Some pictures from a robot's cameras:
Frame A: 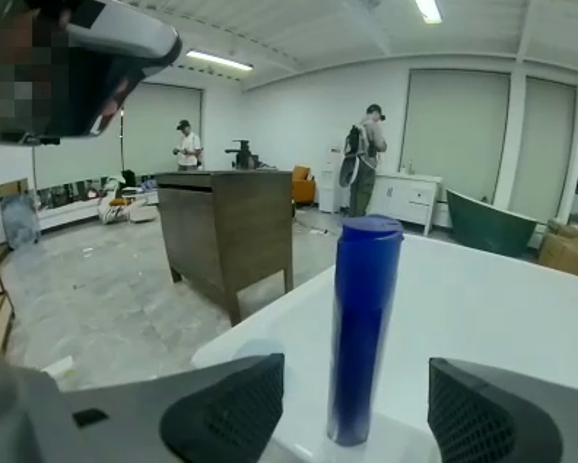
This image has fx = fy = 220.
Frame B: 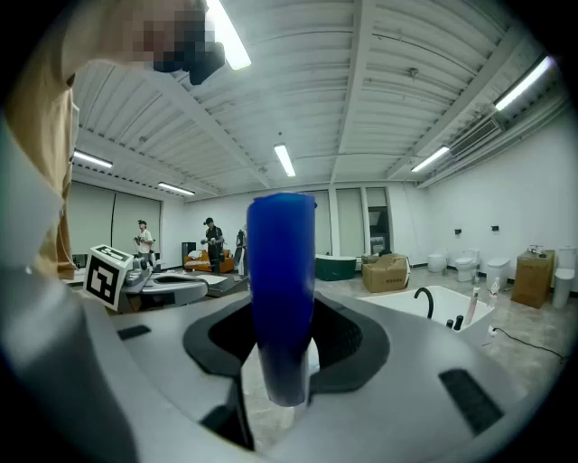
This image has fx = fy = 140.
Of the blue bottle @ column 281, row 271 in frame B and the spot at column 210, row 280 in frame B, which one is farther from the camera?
the spot at column 210, row 280 in frame B
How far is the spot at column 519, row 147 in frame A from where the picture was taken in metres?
roughly 1.85 m
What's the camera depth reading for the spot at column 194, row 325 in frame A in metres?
roughly 1.16 m
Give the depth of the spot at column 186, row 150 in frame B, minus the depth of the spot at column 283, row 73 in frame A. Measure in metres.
-2.21 m
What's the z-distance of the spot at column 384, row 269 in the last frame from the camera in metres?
roughly 2.20 m
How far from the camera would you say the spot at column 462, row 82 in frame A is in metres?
roughly 2.26 m
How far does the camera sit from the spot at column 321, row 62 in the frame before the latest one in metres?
roughly 3.57 m
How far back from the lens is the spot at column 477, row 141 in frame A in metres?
roughly 2.28 m
